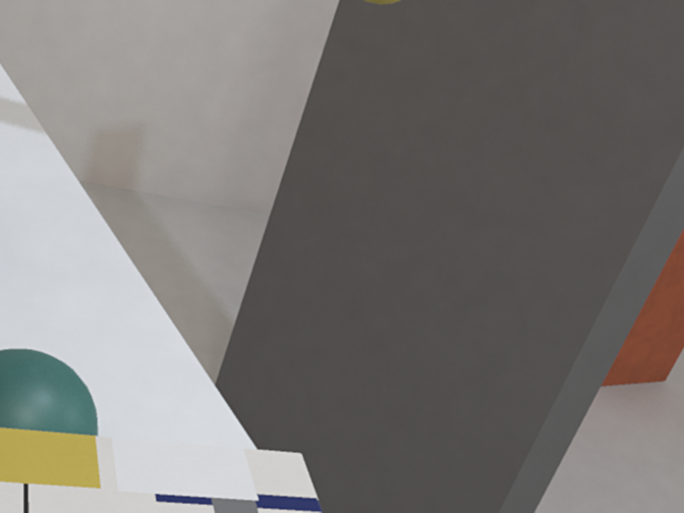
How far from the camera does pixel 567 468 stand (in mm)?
2394

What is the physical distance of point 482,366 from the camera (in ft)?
4.808

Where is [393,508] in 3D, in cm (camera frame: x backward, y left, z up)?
(-162.7, -8.4, -41.1)

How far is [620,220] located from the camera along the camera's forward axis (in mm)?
1272

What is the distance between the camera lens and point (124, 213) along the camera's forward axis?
283.1 centimetres

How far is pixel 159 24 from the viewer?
2.761 meters

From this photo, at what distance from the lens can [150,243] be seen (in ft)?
8.912

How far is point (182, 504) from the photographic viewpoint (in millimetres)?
209

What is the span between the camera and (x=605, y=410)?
2.717 metres

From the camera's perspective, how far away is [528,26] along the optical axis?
1405 mm
